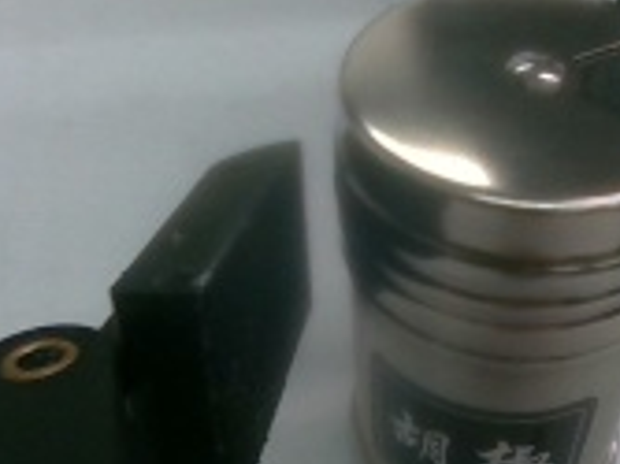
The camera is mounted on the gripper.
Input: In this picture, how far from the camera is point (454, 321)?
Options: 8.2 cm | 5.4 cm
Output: 8.2 cm
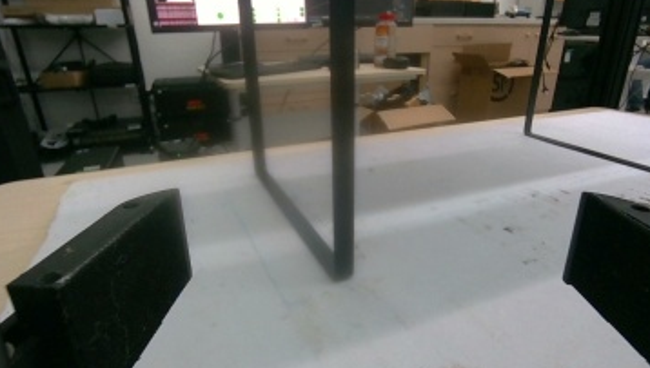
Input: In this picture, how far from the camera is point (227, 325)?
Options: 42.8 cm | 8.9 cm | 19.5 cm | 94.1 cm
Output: 19.5 cm
